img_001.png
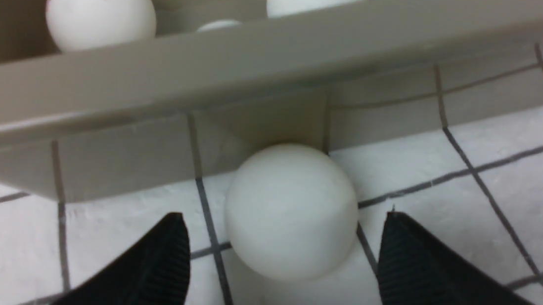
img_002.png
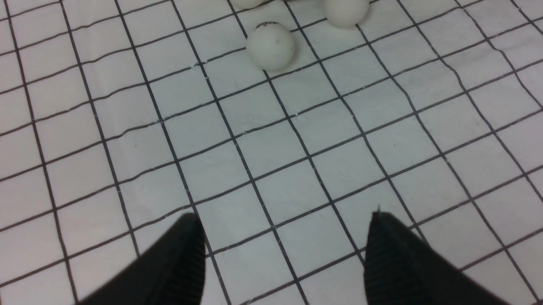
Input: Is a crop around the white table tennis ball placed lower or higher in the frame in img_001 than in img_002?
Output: lower
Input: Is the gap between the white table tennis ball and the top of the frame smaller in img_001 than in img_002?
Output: no
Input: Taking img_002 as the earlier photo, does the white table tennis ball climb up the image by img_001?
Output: no
